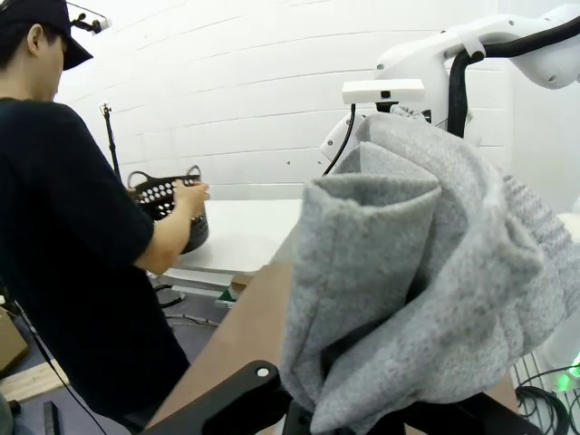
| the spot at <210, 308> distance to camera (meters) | 2.18 |
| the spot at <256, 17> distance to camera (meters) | 1.56 |
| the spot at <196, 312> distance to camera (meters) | 2.17 |
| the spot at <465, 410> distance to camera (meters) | 0.07 |
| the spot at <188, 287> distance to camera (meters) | 2.28 |
